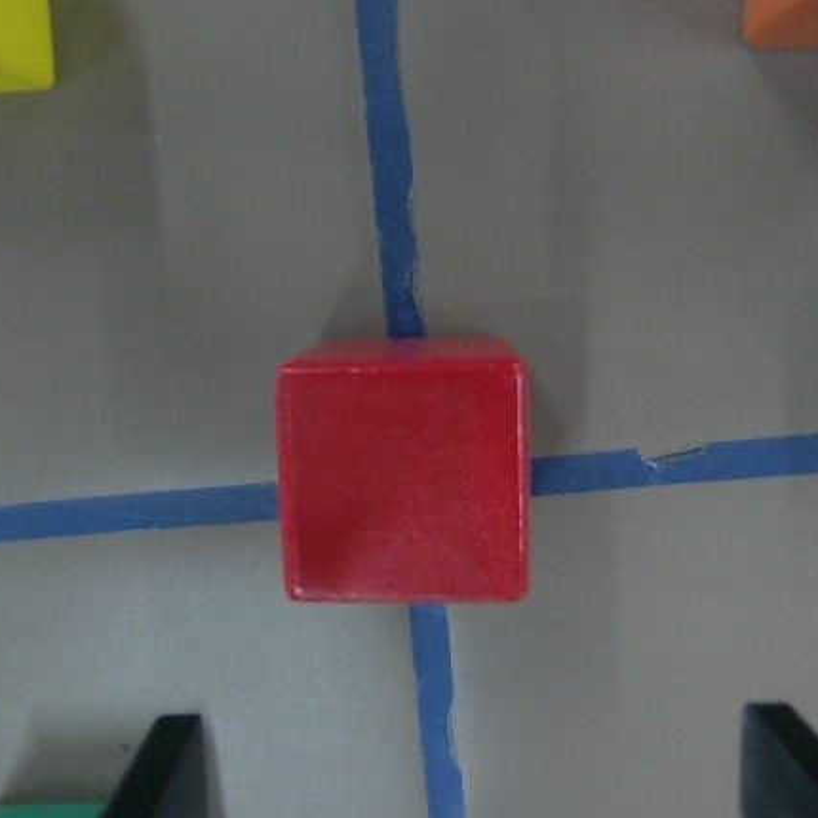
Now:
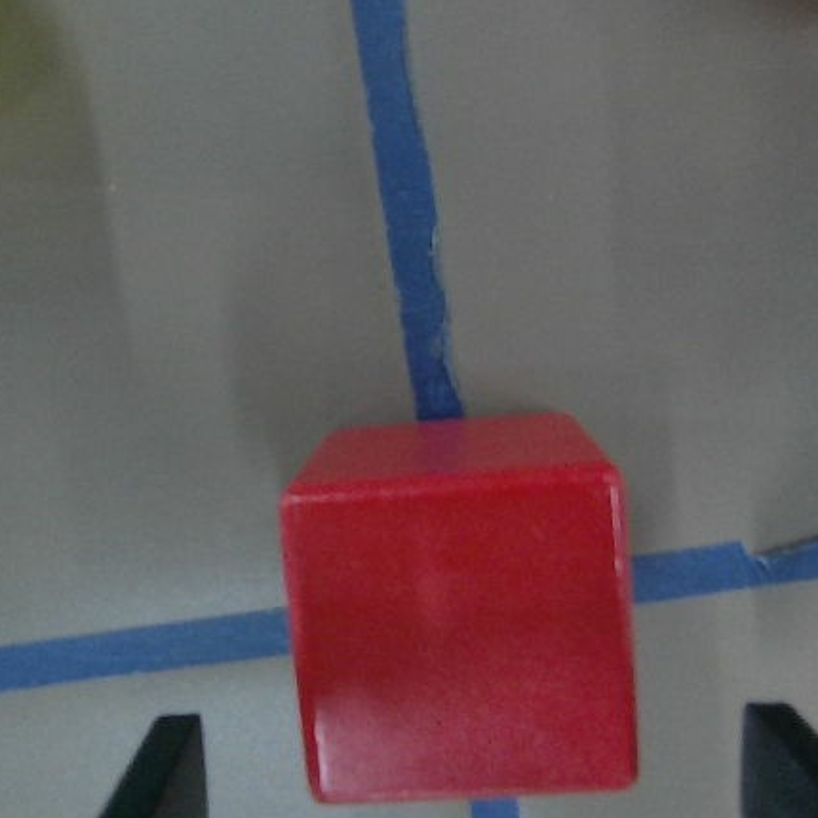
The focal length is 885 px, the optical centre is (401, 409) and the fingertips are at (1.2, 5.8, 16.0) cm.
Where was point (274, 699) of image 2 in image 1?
[261, 555]
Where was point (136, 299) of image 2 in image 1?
[172, 229]
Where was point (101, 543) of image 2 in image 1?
[133, 422]
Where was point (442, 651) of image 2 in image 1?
[388, 489]
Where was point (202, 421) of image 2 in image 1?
[219, 328]
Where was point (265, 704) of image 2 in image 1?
[254, 560]
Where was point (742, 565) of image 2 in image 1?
[637, 468]
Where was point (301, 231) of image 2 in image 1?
[306, 182]
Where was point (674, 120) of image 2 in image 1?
[602, 114]
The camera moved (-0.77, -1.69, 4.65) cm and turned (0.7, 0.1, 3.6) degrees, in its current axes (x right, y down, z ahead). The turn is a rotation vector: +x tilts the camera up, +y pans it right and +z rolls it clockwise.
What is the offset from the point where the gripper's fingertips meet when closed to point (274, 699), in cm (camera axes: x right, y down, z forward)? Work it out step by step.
In image 1: (261, 555)
Lens distortion: small
Corrected for the turn = (261, 555) rotated by (-0.7, -0.1, -3.6) degrees = (269, 575)
Parallax in y = 575 - 699 = -124 px
Pixels from centre = 575 - 409 = 166 px
Depth = (focal length * move down - pixels from centre * move ahead) / parallax = (885 * (-1.69) - 166 * 4.65) / (-124) = (-1495.65 - 771.9) / (-124) = -2267.55 / (-124) = 18.3 cm
Right of the camera = (x - centre x) * depth / focal length = (274 - 401) * 18.3 / 885 = -2.6 cm
Down from the camera = (y - centre y) * depth / focal length = (699 - 409) * 18.3 / 885 = 6.0 cm
Offset = (right, down, depth) - fingertips = (-2.6, 6.0, 18.3) - (1.2, 5.8, 16.0) = (-3.8, 0.2, 2.3) cm
Between the fingers? no
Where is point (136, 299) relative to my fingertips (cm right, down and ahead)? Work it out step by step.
In image 1: (172, 229)
Lens distortion: small
Corrected for the turn = (172, 229) rotated by (-0.7, -0.1, -3.6) degrees = (160, 255)
Parallax in y = 255 - 299 = -44 px
Pixels from centre = 255 - 409 = -154 px
Depth = (focal length * move down - pixels from centre * move ahead) / parallax = (885 * (-1.69) - (-154) * 4.65) / (-44) = (-1495.65 - (-716.1)) / (-44) = -779.55 / (-44) = 17.7 cm
Right of the camera = (x - centre x) * depth / focal length = (136 - 401) * 17.7 / 885 = -5.3 cm
Down from the camera = (y - centre y) * depth / focal length = (299 - 409) * 17.7 / 885 = -2.2 cm
Offset = (right, down, depth) - fingertips = (-5.3, -2.2, 17.7) - (1.2, 5.8, 16.0) = (-6.5, -8.0, 1.7) cm
Between the fingers? no
